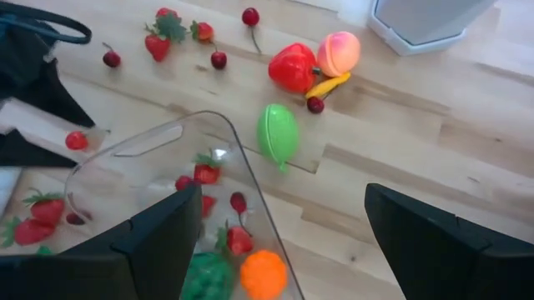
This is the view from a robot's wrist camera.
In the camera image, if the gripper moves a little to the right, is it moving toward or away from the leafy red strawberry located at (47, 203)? away from
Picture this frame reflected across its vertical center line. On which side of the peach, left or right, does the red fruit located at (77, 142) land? right
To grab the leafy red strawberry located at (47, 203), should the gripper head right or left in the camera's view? left
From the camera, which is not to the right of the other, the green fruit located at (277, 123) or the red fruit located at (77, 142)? the red fruit
